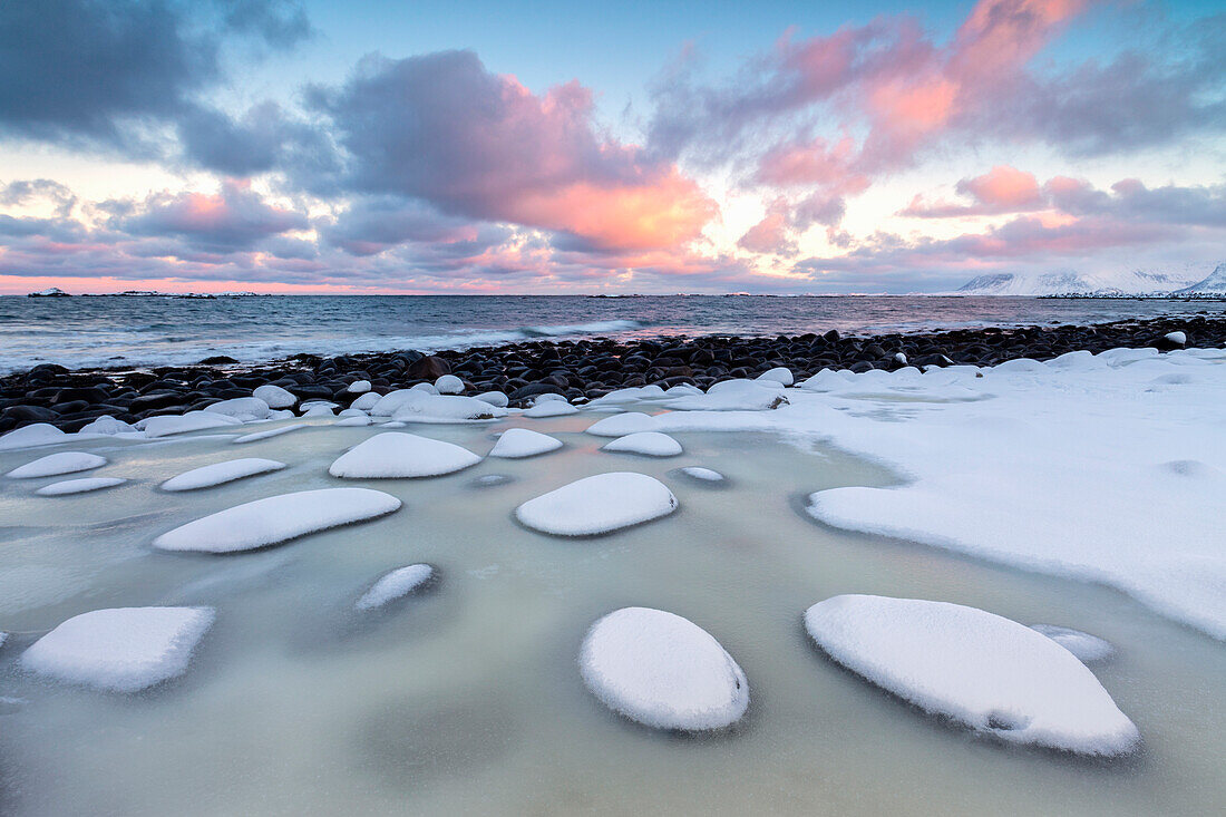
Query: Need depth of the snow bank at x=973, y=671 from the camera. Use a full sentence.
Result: From the viewpoint of this photo, the snow bank at x=973, y=671 is 1.36 meters away.
